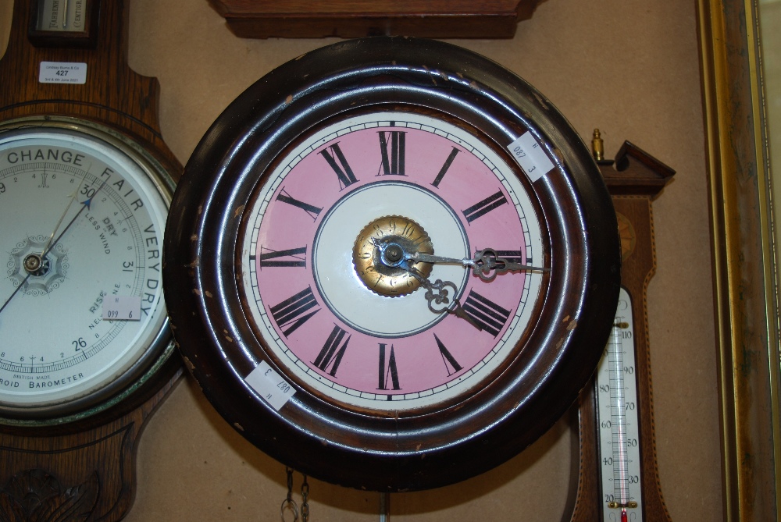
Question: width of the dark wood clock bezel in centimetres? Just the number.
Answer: 31.1

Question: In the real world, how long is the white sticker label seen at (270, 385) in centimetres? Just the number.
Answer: 3.2

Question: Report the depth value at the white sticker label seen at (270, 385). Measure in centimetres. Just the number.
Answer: 72.1

